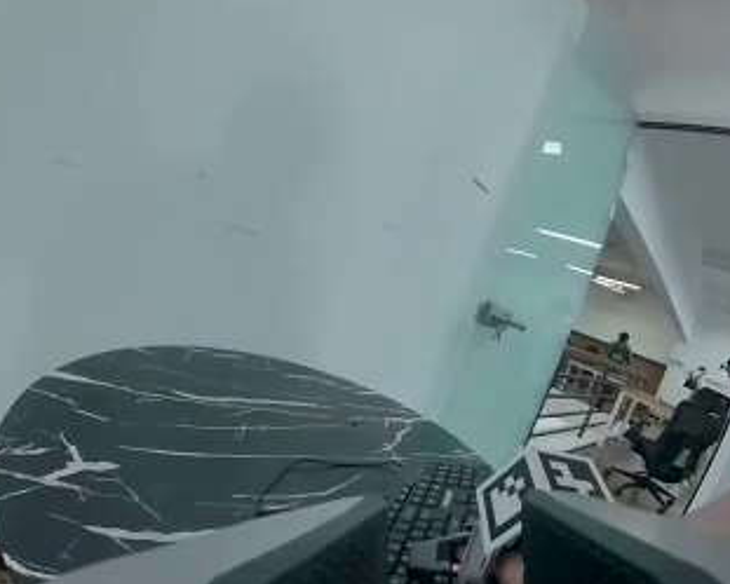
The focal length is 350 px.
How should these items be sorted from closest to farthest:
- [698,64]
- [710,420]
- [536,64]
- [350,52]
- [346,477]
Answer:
[346,477] < [350,52] < [536,64] < [698,64] < [710,420]

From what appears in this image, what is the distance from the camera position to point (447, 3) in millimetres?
885

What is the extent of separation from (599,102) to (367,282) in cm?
144.5

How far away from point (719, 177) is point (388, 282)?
239.3cm

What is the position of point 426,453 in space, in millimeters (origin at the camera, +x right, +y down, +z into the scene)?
(110, 319, 646)

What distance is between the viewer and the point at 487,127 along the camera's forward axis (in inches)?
42.82

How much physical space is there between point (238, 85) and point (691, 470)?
3157 millimetres

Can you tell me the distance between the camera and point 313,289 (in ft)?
3.091

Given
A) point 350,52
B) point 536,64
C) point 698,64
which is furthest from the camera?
point 698,64

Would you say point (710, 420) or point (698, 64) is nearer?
point (698, 64)

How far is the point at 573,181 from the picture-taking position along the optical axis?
1386mm

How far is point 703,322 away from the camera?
256.5 centimetres

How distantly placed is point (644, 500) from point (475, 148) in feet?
10.311

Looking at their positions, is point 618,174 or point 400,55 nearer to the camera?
point 400,55

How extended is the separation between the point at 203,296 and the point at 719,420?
290.1 centimetres

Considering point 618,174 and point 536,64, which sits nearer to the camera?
point 536,64

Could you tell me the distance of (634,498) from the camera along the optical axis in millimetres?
2125

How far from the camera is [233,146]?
0.760 m

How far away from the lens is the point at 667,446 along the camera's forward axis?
1.794m

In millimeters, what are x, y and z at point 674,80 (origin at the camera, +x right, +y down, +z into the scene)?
(1632, -1266, 1359)

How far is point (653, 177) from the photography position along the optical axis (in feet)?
6.565

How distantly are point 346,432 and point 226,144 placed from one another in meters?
0.642

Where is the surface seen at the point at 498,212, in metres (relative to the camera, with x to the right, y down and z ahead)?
(0.472, -0.298, 1.208)
